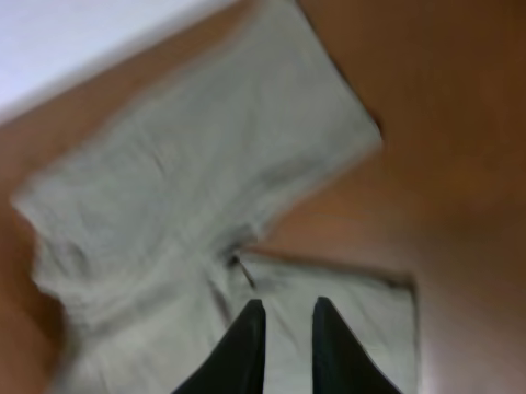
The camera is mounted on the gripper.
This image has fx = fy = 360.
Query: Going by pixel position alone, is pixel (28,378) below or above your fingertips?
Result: Pixel (28,378) appears below the fingertips in the shot.
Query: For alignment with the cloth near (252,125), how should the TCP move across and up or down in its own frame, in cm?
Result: The gripper should go 5.1 centimetres to the left and 3.8 centimetres down.
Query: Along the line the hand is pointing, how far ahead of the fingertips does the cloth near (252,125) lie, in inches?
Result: 15.3 inches forward.
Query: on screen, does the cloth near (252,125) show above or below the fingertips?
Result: The cloth near (252,125) appears above the fingertips in the photo.
